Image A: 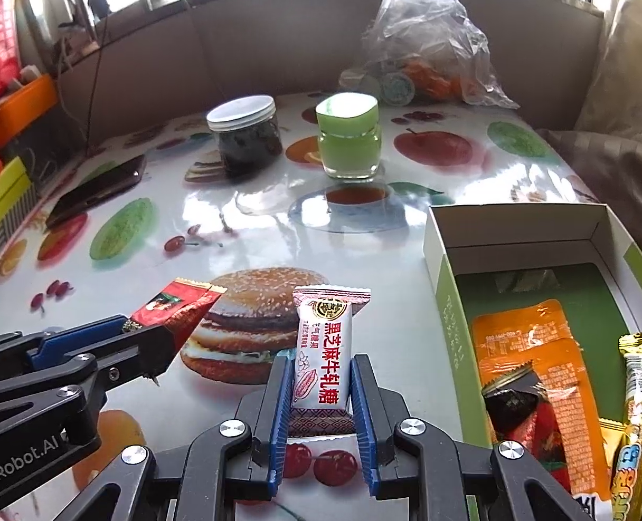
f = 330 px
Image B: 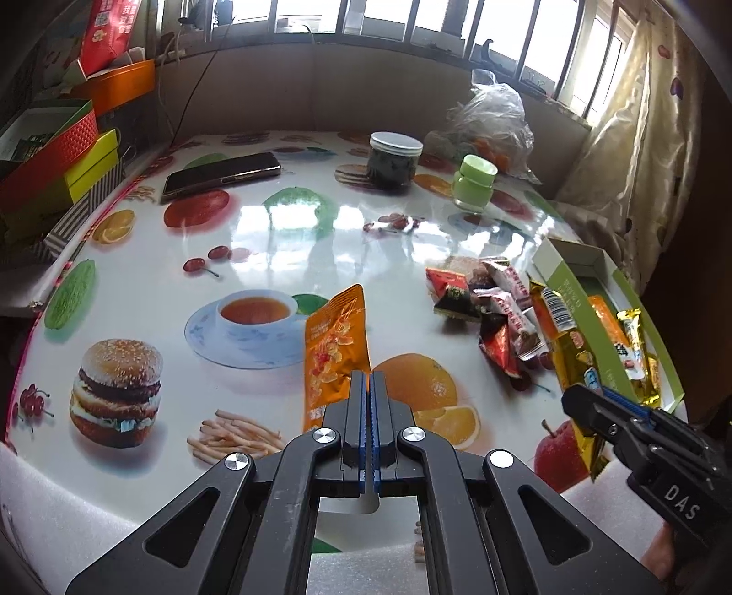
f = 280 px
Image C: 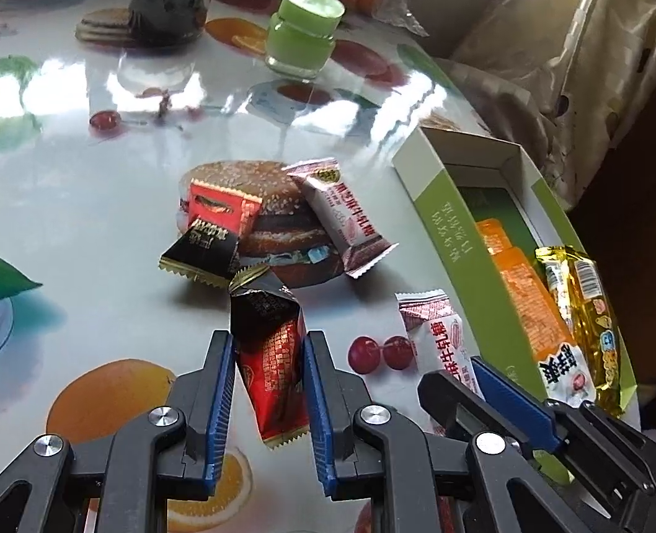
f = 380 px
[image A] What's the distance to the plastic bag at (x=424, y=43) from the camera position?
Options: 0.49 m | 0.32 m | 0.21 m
0.32 m

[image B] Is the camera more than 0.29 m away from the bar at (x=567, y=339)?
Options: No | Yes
No

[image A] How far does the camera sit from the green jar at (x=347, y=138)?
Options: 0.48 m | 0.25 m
0.25 m

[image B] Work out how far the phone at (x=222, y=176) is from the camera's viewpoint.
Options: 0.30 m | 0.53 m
0.30 m

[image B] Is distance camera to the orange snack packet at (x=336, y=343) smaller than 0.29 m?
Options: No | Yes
Yes

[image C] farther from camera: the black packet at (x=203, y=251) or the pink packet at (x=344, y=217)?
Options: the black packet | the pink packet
the pink packet

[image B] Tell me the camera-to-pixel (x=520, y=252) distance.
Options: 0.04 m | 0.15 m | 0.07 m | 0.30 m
0.30 m

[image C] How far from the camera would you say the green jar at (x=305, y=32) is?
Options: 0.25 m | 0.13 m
0.25 m

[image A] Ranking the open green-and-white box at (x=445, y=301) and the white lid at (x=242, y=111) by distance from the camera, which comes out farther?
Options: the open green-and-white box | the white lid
the white lid

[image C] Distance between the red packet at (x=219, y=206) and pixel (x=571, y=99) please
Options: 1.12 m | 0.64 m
0.64 m

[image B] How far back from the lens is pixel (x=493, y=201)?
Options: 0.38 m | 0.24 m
0.38 m

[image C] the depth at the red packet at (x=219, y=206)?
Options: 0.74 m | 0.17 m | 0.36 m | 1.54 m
0.17 m

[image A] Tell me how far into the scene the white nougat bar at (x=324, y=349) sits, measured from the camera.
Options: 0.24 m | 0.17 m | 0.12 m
0.12 m

